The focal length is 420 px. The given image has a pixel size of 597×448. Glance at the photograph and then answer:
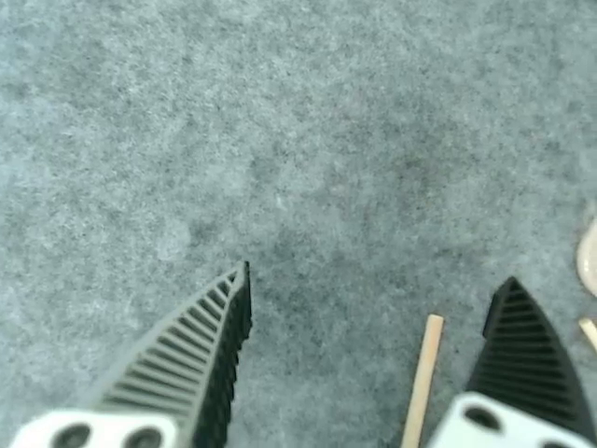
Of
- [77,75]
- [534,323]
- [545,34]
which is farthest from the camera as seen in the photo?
[545,34]

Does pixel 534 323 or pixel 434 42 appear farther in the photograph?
pixel 434 42

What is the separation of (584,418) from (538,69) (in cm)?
14.6

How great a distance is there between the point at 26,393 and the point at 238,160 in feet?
0.347

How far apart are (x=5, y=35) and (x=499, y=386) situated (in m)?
0.174

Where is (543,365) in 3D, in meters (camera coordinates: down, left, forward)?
(0.025, -0.045, 0.078)

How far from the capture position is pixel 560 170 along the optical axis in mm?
168

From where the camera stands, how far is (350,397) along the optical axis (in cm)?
15.4

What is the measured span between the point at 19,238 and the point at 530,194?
186mm

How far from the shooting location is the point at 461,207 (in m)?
0.162

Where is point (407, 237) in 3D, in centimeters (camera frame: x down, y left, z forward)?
(0.4, -4.2, 15.9)

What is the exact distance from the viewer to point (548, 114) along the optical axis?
0.168 m

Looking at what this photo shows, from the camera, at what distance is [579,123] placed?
17.0 centimetres

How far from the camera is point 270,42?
15.2 cm

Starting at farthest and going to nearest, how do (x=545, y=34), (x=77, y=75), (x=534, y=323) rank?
(x=545, y=34)
(x=77, y=75)
(x=534, y=323)

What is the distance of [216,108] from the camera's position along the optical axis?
0.149 metres

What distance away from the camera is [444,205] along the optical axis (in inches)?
6.33

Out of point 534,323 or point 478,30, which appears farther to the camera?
point 478,30

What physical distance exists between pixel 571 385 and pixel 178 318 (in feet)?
0.275

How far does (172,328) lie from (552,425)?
0.080 metres

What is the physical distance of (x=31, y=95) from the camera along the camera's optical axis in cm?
14.0

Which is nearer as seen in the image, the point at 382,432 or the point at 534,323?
the point at 534,323

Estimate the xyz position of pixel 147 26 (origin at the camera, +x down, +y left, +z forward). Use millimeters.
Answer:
(-69, 51, 146)
